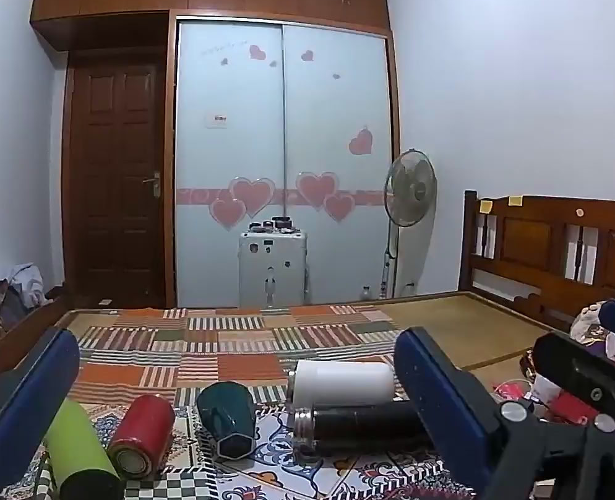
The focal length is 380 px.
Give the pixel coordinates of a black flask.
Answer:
(361, 426)

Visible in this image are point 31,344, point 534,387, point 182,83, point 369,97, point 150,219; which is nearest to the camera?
point 534,387

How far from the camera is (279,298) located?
2073 millimetres

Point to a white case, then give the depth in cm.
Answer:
(275, 267), 204.3 cm

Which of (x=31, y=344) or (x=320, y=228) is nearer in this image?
(x=31, y=344)

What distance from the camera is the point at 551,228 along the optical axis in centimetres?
132.5

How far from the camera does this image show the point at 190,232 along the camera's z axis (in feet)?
7.464

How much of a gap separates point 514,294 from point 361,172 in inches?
52.38

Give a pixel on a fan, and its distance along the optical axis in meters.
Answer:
(410, 193), 2.039 meters

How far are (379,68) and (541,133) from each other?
1.434m

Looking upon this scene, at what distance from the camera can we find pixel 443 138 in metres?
2.046

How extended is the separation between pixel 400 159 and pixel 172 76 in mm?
1452

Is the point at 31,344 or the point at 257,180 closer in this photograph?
the point at 31,344

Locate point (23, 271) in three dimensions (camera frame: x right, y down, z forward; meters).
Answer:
(-1.536, 0.146, 1.657)

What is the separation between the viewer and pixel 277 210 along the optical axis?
7.852 feet

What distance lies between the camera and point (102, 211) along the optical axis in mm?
2614

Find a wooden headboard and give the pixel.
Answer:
(596, 249)

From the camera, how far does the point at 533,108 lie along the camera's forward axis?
1.344m

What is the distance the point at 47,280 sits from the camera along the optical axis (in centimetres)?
240.5

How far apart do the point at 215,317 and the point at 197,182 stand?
1.096 meters

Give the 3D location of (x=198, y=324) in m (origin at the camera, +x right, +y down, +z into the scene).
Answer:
(-0.397, 0.281, 1.351)
